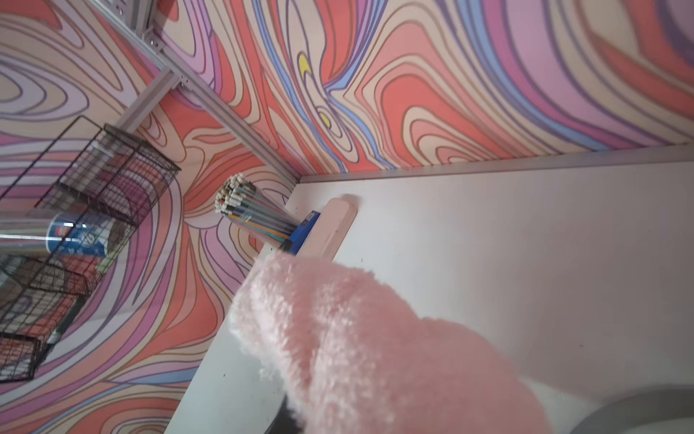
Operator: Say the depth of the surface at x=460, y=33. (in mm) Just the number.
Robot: 267
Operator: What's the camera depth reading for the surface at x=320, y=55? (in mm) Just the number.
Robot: 375
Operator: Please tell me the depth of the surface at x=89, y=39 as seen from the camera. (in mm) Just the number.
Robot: 469
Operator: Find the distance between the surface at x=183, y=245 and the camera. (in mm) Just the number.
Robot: 595
